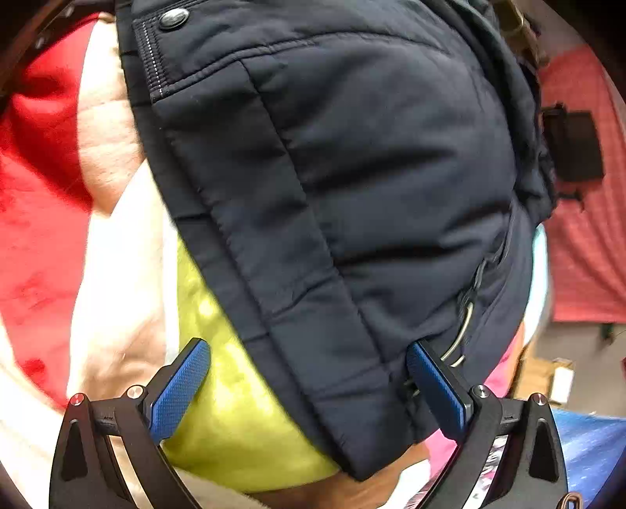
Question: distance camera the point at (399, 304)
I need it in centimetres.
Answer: Its depth is about 9.7 centimetres.

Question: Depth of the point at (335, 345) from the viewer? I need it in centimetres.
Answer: Around 9.7 centimetres.

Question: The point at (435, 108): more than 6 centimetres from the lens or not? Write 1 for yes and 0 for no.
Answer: 1

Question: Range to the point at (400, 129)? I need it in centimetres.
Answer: Roughly 7.7 centimetres from the viewpoint.

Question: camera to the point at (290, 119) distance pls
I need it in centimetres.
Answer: About 7.7 centimetres.

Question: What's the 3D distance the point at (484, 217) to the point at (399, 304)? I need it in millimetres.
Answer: Around 64 millimetres, point to point.

